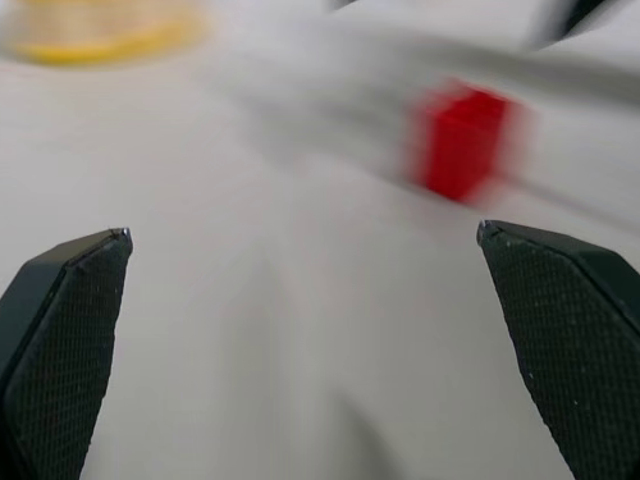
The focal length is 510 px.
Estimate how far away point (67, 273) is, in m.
0.074
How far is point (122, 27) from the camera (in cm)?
40.2
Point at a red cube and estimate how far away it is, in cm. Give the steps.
Position in the image: (462, 141)
Edges: (443, 196), (479, 88)
Size in pixels = sqrt((479 - 443)**2 + (196 - 88)**2) = 114 px
Real size ~ 4.9 cm
Distance = focal length * real size / size in pixels = 510 * 4.9 / 114 = 21.9 cm
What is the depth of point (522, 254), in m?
0.086
